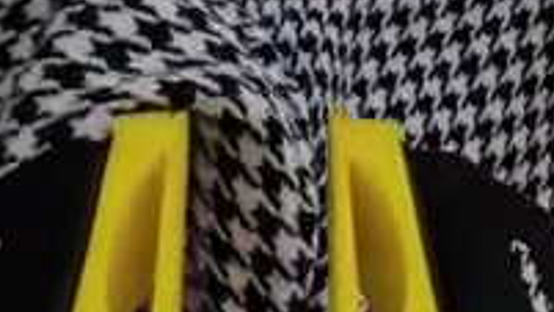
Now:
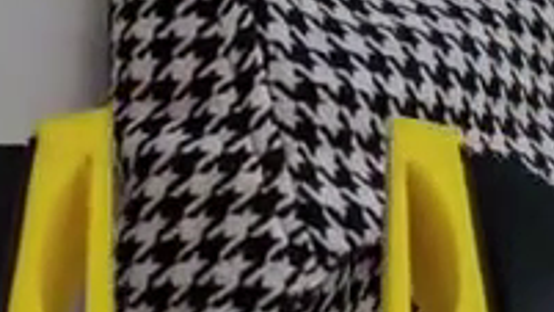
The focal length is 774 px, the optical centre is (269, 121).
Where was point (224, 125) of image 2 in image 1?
out of view
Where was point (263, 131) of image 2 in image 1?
out of view
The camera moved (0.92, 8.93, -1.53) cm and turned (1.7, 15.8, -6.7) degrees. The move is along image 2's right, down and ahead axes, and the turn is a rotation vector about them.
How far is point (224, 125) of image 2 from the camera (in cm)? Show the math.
In image 1: out of view, so can't triangulate
Estimated depth: about 19.3 cm
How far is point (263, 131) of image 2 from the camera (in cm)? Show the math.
In image 1: out of view, so can't triangulate
Estimated depth: about 19.2 cm
